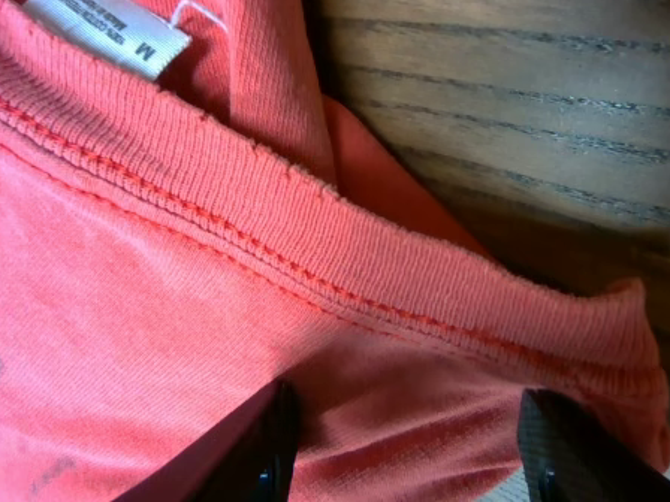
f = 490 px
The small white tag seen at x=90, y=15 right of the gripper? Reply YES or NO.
NO
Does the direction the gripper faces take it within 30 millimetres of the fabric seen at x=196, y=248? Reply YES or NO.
NO
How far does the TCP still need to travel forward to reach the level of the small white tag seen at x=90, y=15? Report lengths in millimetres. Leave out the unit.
21
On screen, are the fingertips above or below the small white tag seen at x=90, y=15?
below
